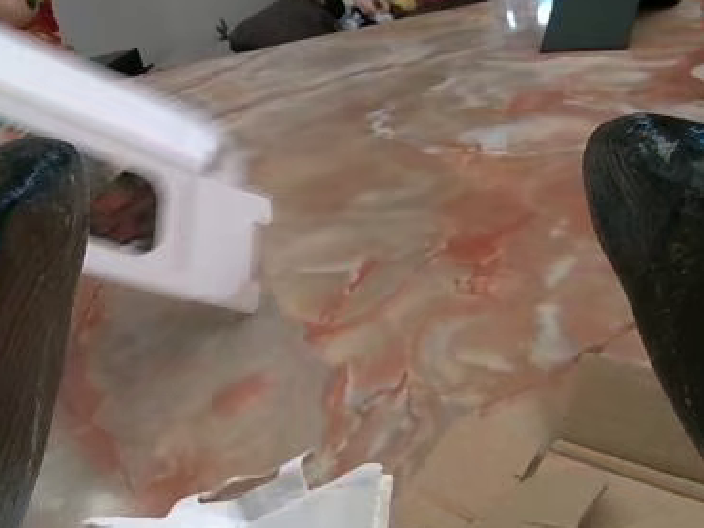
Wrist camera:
distance to pixel [697, 58] minus distance to pixel [496, 284] (meters): 0.174
distance camera to pixel [342, 504] (meters): 0.194
range offset pixel [411, 332] behind pixel [380, 479] (meters): 0.121
pixel [546, 380] depth from viewpoint (meters): 0.266
3D distance between pixel [380, 479] and pixel [327, 353] (meters): 0.122
3D distance between pixel [411, 332] and pixel [342, 504] (meters): 0.124
lens-to-pixel [327, 353] distance (meters): 0.310
3D distance between pixel [496, 284] and pixel [697, 58] (meters): 0.271
